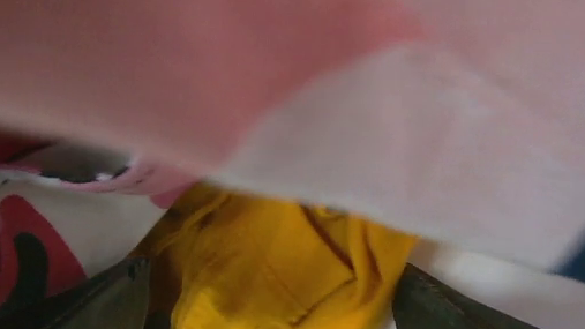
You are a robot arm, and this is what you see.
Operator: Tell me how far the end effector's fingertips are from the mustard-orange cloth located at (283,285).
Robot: 0.8 cm
